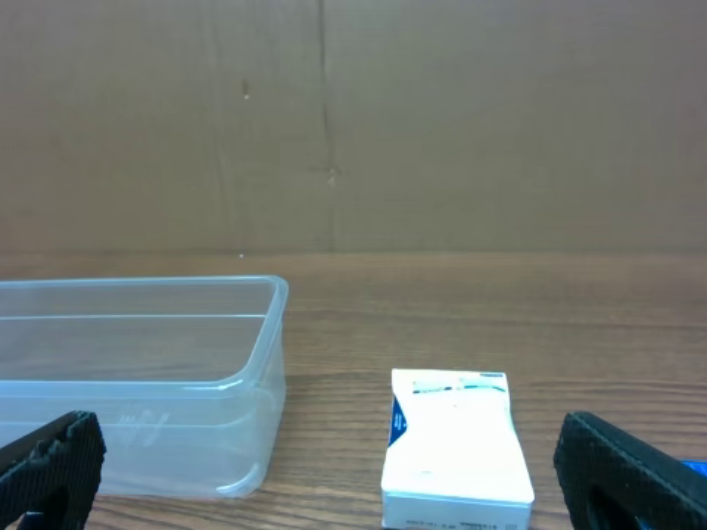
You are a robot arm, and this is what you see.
To bring the container at pixel 148,351 to the white box at pixel 455,477, should the robot move it toward the left or the right side of the image?
(A) right
(B) left
A
The container at pixel 148,351 is fixed. To meet it, should the white box at pixel 455,477 go farther from the camera or closer to the camera? Select one of those two.
(A) closer
(B) farther
B
Toward the white box at pixel 455,477 in the image: is the container at pixel 148,351 moved up or down?
(A) up
(B) down
B
